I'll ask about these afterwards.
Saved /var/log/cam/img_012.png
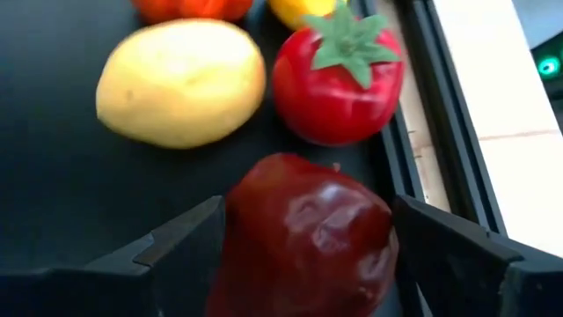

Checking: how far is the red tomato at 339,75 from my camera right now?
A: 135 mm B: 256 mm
A

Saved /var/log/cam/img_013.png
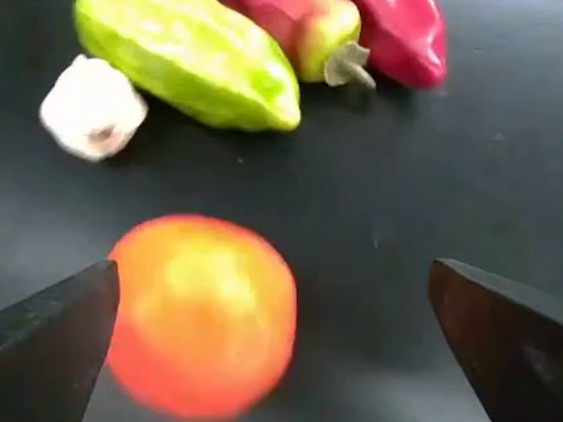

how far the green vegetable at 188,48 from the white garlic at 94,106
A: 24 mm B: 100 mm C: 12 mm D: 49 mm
D

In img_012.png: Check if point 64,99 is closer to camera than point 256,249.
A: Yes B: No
B

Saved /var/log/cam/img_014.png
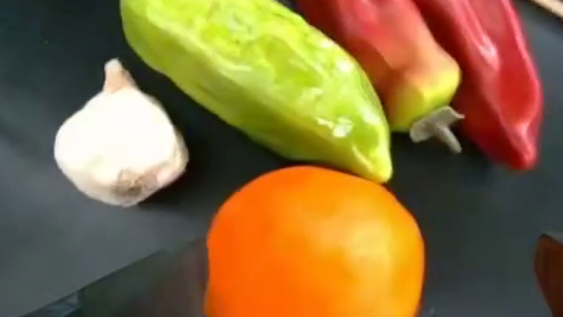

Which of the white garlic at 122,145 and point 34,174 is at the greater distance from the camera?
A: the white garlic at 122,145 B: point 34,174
B

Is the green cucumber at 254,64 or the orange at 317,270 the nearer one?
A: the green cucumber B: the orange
B

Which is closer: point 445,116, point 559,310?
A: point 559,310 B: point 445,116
A

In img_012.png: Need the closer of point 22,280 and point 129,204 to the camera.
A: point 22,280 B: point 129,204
A

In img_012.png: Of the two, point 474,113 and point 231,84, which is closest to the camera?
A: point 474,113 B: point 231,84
B

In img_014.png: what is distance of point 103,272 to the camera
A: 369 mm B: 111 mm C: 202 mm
C

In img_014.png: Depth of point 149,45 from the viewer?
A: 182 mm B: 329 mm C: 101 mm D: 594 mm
A

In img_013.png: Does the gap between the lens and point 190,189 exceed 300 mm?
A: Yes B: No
B

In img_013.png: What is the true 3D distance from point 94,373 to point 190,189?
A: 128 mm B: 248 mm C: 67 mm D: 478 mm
A

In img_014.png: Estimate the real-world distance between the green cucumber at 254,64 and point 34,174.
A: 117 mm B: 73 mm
A

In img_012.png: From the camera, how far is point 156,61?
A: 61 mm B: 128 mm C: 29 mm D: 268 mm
B

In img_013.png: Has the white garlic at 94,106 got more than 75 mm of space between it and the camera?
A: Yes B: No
A

